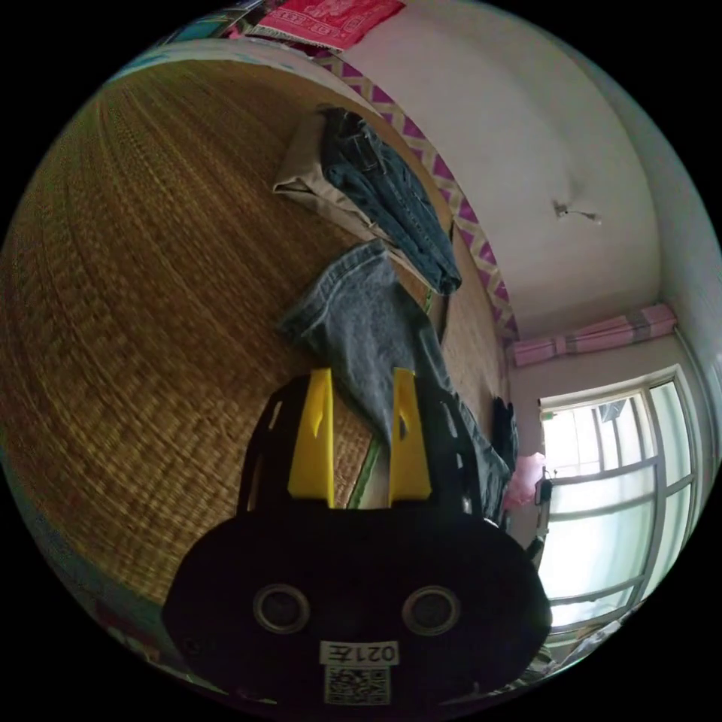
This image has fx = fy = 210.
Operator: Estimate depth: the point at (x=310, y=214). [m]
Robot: 0.210 m
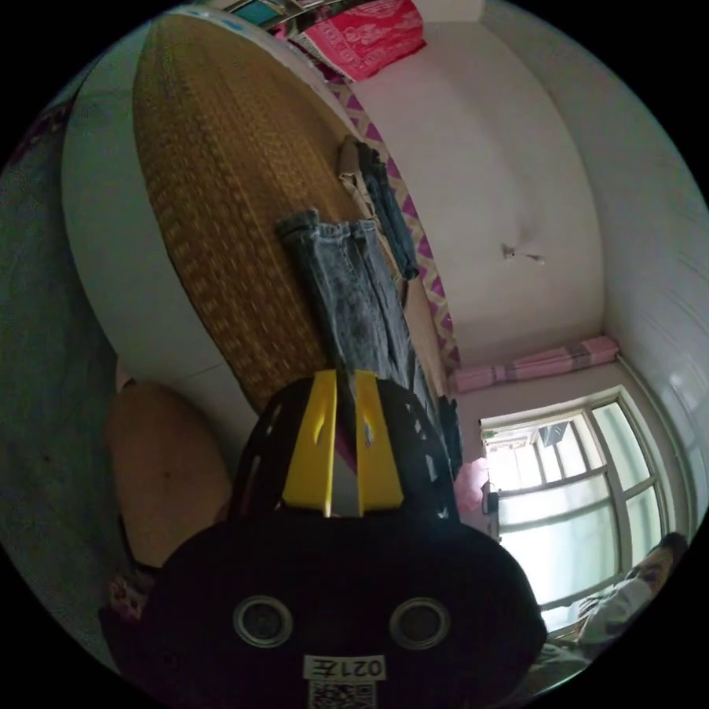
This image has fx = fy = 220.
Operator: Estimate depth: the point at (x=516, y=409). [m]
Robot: 1.871 m
